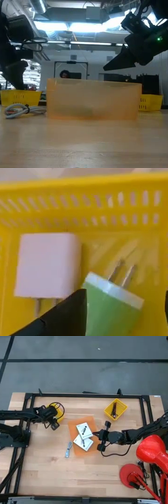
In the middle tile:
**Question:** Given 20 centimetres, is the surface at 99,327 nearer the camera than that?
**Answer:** Yes.

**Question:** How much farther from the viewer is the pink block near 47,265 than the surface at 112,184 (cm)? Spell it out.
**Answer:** Three centimetres.

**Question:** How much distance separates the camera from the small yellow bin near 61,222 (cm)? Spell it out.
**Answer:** Seventeen centimetres.

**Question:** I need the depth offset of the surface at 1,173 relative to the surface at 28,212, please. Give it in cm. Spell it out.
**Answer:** Five centimetres.

